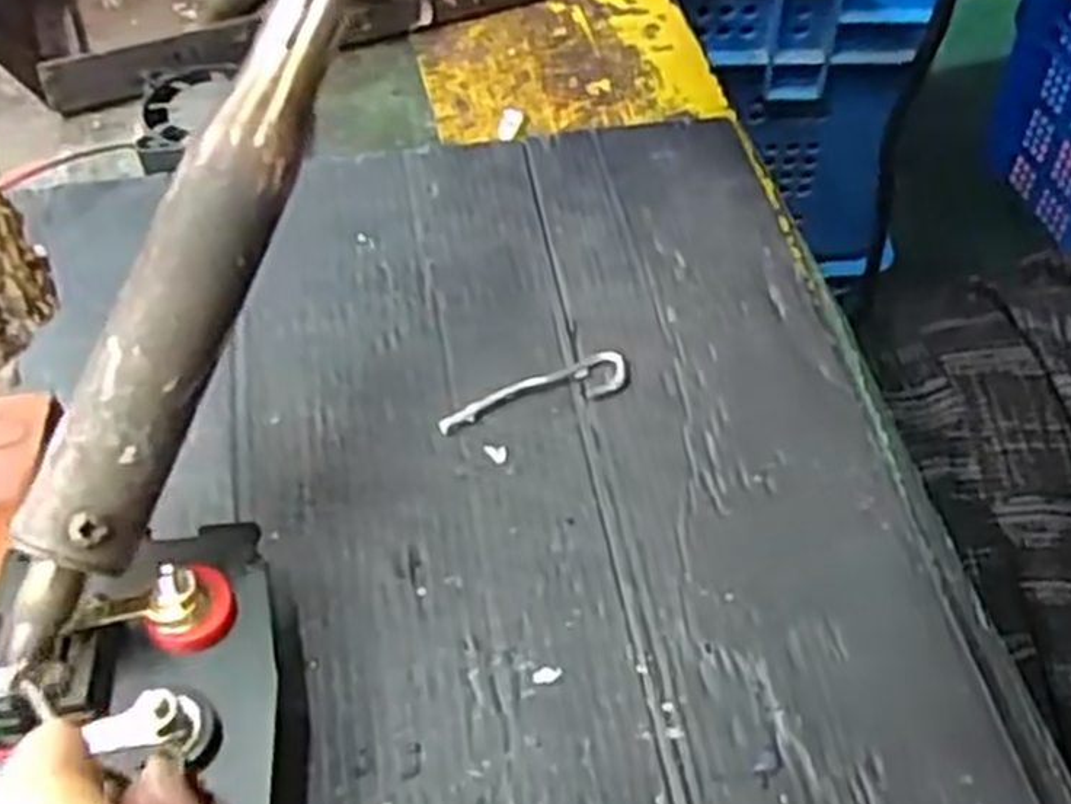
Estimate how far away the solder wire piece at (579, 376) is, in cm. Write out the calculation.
Edge pixels: (437, 425), (629, 366)
Actual span: about 4.9 cm
Apparent span = sqrt((629 - 437)^2 + (425 - 366)^2) = 201 px
Focal length: about 1120 px
Distance = focal length * actual span / apparent span = 1120 * 4.9 / 201 = 27.3 cm
